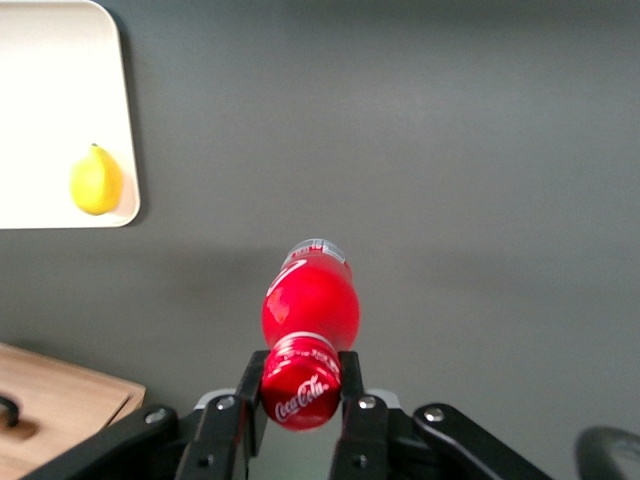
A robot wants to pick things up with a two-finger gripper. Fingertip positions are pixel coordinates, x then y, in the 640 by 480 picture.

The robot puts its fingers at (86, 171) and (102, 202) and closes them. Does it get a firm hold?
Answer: No

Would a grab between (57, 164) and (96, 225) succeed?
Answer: No

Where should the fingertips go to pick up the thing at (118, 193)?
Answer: [[77, 155], [112, 217]]

